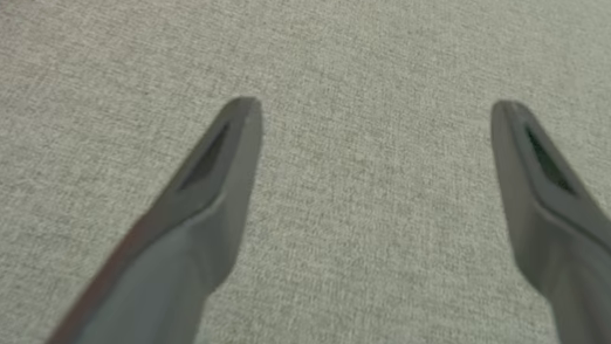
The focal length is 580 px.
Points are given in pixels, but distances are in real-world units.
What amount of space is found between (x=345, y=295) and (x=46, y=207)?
0.089 metres

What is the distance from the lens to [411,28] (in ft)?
0.855

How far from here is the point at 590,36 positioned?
12.33 inches

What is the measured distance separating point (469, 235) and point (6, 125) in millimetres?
153

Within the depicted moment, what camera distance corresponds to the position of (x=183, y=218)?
0.082 meters

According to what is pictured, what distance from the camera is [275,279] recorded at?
0.175m

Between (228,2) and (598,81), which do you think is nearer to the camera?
(228,2)

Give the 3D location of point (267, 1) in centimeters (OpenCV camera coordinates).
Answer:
(-1.6, -7.3, 24.2)

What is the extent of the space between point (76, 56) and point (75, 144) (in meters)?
0.036

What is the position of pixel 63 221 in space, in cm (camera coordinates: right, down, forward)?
(-6.6, 1.3, 16.7)

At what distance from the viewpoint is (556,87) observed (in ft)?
0.878

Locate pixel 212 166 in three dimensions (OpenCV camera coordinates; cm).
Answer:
(-1.4, -0.1, 9.2)

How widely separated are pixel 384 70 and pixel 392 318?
0.105 meters

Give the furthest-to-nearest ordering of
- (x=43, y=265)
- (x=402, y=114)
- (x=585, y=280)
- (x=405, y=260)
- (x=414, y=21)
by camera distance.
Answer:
(x=414, y=21), (x=402, y=114), (x=405, y=260), (x=43, y=265), (x=585, y=280)

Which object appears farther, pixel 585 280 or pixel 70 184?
pixel 70 184

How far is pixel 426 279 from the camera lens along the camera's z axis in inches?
7.39

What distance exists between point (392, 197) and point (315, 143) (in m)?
0.033

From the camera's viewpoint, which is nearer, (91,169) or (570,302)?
(570,302)

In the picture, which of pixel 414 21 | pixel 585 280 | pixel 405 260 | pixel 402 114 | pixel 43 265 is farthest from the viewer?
pixel 414 21

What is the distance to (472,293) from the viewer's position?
0.189 metres

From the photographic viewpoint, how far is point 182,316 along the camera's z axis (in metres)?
0.078

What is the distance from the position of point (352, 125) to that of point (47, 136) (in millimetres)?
102

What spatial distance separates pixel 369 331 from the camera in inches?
6.85
